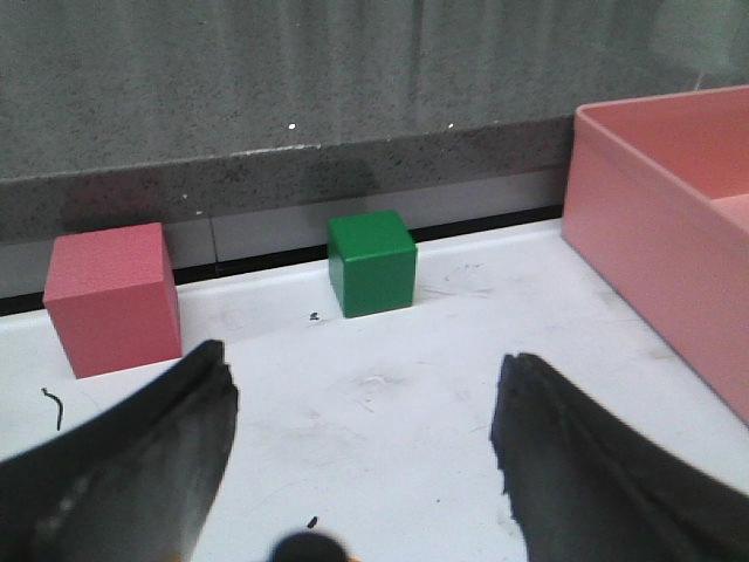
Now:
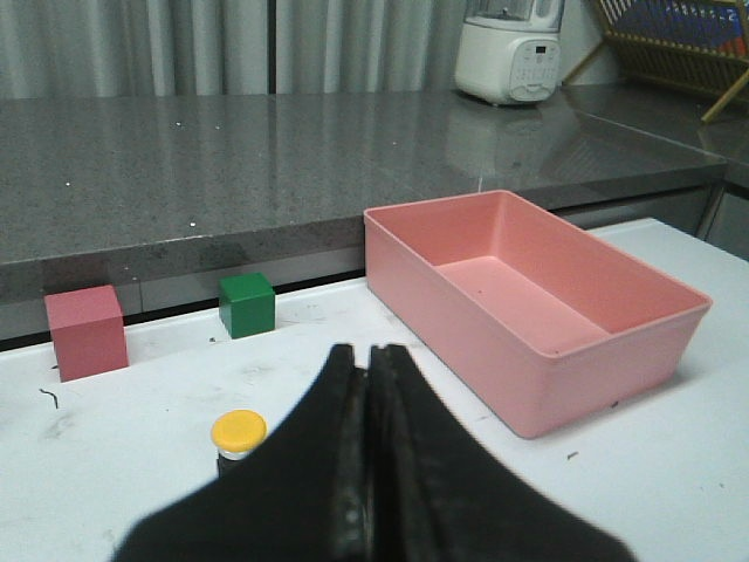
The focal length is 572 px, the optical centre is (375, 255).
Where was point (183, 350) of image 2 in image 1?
[268, 332]
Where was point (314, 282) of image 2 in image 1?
[475, 225]
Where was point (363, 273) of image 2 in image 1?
[557, 213]
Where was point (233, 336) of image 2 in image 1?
[347, 313]
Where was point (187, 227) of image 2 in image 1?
[283, 131]
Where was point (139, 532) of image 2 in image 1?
on the gripper
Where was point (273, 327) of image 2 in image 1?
[410, 300]
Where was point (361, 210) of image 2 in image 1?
[568, 107]
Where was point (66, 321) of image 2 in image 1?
[72, 285]
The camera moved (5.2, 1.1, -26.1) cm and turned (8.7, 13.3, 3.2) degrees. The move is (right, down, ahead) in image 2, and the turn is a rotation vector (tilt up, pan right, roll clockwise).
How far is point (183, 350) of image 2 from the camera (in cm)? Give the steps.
Same point in image 1: (268, 332)
Lens distortion: small
Without the rotation = (268, 332) rotated by (-8.7, -13.3, -3.2) degrees = (122, 443)
Disparity in y = 443 - 350 = 93 px
Pixels from centre = 443 - 255 = 188 px
Depth = (focal length * move down - pixels from centre * move ahead) / disparity = (572 * 1.1 - 188 * (-26.1)) / 93 = (629.2 - (-4906.8)) / 93 = 5536 / 93 = 59.5 cm
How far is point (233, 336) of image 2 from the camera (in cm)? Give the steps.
Same point in image 1: (347, 313)
Lens distortion: small
Without the rotation = (347, 313) rotated by (-8.7, -13.3, -3.2) degrees = (213, 413)
Disparity in y = 413 - 336 = 77 px
Pixels from centre = 413 - 255 = 158 px
Depth = (focal length * move down - pixels from centre * move ahead) / disparity = (572 * 1.1 - 158 * (-26.1)) / 77 = (629.2 - (-4123.8)) / 77 = 4753 / 77 = 61.7 cm
